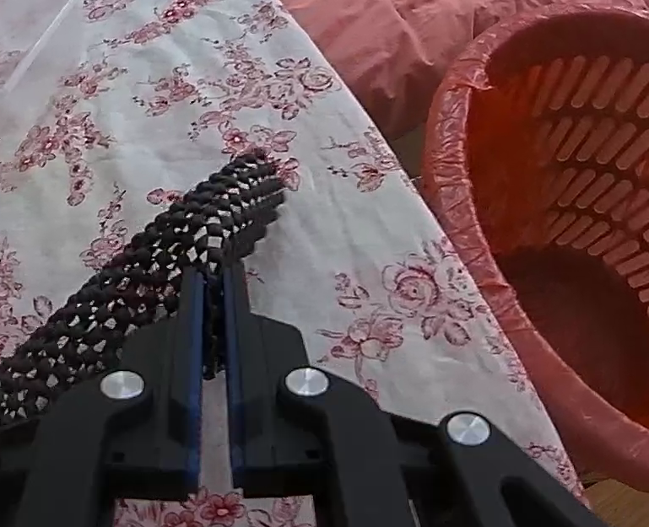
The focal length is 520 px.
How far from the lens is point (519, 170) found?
0.342 m

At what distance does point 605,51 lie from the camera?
28.4 cm

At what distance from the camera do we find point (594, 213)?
1.300 ft

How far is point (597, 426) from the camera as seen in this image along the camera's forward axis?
149 mm

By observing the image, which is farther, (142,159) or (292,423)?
(142,159)

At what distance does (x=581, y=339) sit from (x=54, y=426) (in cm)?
42.7

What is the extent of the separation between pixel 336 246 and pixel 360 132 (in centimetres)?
5.4

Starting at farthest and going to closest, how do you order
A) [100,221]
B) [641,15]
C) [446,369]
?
[641,15], [100,221], [446,369]

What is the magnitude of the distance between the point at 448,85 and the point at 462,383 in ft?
0.469

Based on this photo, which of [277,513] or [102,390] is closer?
[102,390]

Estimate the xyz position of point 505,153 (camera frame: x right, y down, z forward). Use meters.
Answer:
(0.119, -0.065, 0.317)

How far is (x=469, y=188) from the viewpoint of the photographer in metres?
0.200

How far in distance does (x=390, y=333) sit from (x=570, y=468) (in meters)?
0.073

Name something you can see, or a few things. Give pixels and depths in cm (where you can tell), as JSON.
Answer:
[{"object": "red slatted trash basket", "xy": [648, 250], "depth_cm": 37.8}, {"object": "black net-like strip", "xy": [159, 276]}]

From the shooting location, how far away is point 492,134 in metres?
0.294

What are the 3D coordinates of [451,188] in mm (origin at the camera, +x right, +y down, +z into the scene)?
(51, -28, 201)

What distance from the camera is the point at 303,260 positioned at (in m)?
0.174

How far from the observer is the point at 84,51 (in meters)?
0.241
